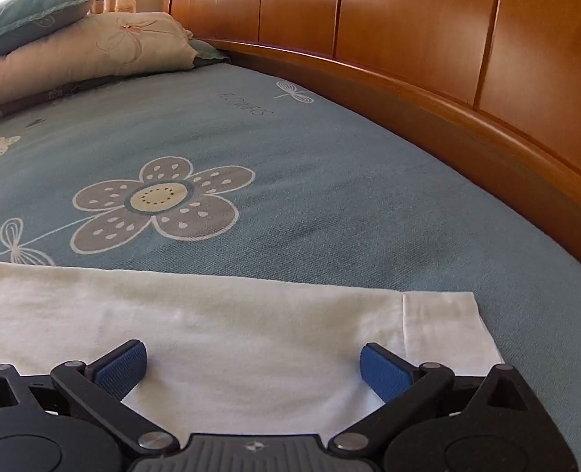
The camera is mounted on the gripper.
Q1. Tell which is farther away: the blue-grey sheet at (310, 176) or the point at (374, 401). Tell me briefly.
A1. The blue-grey sheet at (310, 176) lies farther out.

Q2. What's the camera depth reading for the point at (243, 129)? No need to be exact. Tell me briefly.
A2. It's about 37 cm away.

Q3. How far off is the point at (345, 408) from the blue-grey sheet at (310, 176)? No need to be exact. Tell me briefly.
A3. Best guess: 20 cm.

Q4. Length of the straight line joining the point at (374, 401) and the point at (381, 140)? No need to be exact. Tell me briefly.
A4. Roughly 31 cm.

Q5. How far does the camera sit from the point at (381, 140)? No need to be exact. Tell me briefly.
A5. Approximately 36 cm.

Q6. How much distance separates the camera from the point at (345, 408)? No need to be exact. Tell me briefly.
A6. Around 12 cm.

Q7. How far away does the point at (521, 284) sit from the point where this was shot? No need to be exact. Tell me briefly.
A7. I'd say 19 cm.

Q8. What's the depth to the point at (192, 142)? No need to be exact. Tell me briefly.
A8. It's roughly 34 cm from the lens.

